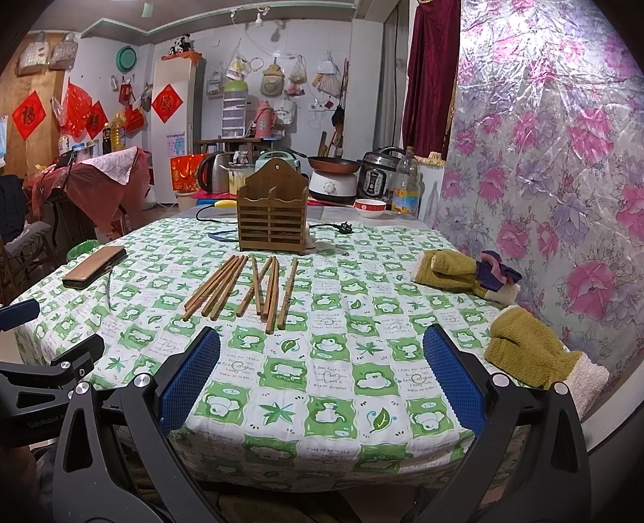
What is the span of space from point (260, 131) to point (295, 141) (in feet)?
1.628

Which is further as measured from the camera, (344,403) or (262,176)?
(262,176)

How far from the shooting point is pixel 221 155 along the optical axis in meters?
1.159

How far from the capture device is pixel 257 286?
0.381m

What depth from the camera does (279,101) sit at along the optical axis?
86.86 inches

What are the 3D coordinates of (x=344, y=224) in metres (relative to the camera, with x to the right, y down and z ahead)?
(0.062, -0.093, 0.689)

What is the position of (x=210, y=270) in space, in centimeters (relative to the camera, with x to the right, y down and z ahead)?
(-20.7, 2.3, 42.5)

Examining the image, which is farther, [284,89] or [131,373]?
[284,89]

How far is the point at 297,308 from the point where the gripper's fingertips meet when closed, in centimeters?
21.8

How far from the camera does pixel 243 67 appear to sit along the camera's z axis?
202.2cm

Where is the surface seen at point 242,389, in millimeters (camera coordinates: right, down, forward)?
(-74, 122, 198)

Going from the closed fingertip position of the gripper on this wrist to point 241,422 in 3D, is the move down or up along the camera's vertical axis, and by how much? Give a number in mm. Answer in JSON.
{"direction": "down", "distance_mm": 100}

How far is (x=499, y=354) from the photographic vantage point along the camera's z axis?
22.7 cm

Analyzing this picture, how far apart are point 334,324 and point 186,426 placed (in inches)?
8.38

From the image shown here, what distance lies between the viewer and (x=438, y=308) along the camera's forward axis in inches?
13.87

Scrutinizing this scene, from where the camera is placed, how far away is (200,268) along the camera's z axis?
1.393 feet

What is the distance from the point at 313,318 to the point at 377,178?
0.886 m

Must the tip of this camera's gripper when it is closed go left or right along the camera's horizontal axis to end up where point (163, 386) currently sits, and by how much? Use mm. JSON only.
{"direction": "left", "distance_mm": 54}

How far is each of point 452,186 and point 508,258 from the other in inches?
14.60

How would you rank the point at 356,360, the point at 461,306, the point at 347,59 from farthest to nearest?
1. the point at 347,59
2. the point at 461,306
3. the point at 356,360

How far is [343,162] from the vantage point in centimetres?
118.2

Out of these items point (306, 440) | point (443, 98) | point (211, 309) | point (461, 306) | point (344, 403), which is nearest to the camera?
point (306, 440)

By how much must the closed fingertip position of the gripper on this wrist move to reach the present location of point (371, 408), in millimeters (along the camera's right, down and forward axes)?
(43, 101, 63)

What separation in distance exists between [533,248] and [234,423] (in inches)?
23.99

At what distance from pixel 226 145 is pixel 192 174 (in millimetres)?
447

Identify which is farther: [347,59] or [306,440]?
[347,59]

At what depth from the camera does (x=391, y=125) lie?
88.10 inches
